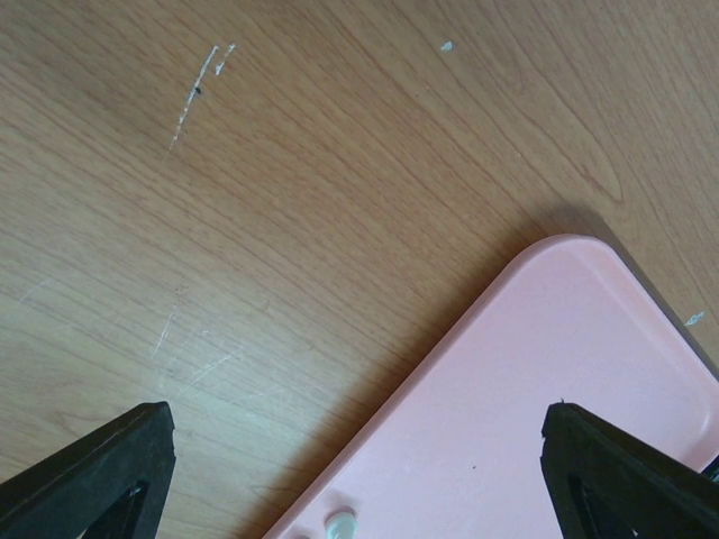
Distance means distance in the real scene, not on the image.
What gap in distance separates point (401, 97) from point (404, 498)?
0.619ft

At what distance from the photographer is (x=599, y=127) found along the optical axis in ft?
0.578

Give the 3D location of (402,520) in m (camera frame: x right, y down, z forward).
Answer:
(0.025, 0.129, 0.227)

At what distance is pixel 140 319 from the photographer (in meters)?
0.153

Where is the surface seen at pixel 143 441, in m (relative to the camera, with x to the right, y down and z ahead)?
(-0.040, 0.032, 0.082)

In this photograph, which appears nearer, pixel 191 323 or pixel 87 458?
pixel 87 458

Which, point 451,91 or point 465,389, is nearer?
point 451,91

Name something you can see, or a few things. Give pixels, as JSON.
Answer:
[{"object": "pink tray", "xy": [536, 425]}]

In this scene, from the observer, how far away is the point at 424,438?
210 millimetres

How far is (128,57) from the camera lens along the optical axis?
0.406ft

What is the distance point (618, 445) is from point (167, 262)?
0.443 ft

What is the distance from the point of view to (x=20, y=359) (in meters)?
0.146

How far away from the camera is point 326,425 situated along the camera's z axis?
193 millimetres

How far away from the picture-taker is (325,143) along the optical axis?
0.148 metres

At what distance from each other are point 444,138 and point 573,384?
15.0cm

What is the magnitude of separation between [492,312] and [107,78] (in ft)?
0.540

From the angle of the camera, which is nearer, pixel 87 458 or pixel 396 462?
pixel 87 458

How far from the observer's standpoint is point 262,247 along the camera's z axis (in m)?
0.156
